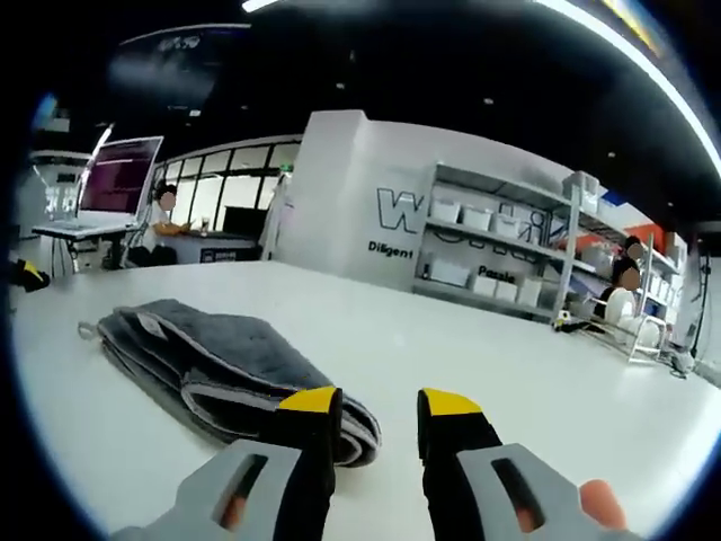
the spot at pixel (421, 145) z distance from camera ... 252 cm
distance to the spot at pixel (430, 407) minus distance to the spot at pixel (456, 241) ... -247 cm
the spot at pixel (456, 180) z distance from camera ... 229 cm
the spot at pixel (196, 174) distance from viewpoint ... 374 cm
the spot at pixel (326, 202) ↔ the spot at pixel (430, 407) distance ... 274 cm
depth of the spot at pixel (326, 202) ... 258 cm
